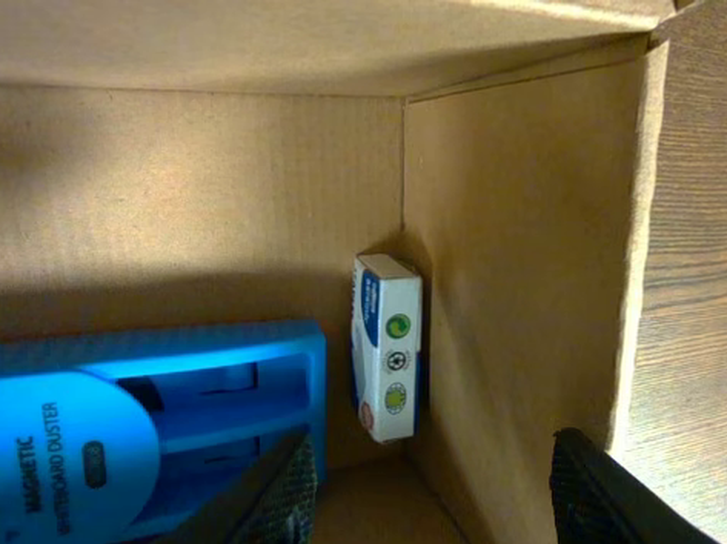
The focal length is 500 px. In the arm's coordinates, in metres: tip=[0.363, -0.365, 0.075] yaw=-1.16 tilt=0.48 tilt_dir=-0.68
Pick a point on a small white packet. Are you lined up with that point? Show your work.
Small white packet: at (388, 346)
Where the gripper would land: (341, 335)
Offset right in the image: about 0.008 m
Offset up in the image: about 0.002 m
Image right, in the arm's axes = (cos(yaw), sin(yaw)) = (cos(-1.16), sin(-1.16)) = (0.399, -0.917)
Image up, in the arm's axes = (-sin(yaw), cos(yaw)) = (0.917, 0.399)
Move = offset right * image right + offset up * image up = 0.008 * (0.399, -0.917) + 0.002 * (0.917, 0.399) = (0.005, -0.007) m
Goal = tip + move = (0.363, -0.365) + (0.005, -0.007) = (0.368, -0.372) m
Length of the move = sqrt(0.005^2 + (-0.007)^2) = 0.009 m
Lined up (within 0.02 m)? 0.009 < 0.02, so yes
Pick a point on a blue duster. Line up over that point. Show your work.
Blue duster: at (85, 446)
Where the gripper would land: (341, 335)
Offset right in the image: about -0.068 m
Offset up in the image: about -0.013 m
Image right, in the arm's axes = (cos(yaw), sin(yaw)) = (cos(-1.16), sin(-1.16)) = (0.399, -0.917)
Image up, in the arm's axes = (-sin(yaw), cos(yaw)) = (0.917, 0.399)
Move = offset right * image right + offset up * image up = -0.068 * (0.399, -0.917) + (-0.013) * (0.917, 0.399) = (-0.039, 0.057) m
Goal = tip + move = (0.363, -0.365) + (-0.039, 0.057) = (0.324, -0.308) m
Length of the move = sqrt((-0.039)^2 + 0.057^2) = 0.069 m
Lined up to begin with (within 0.02 m)? 0.069 >= 0.02, so no
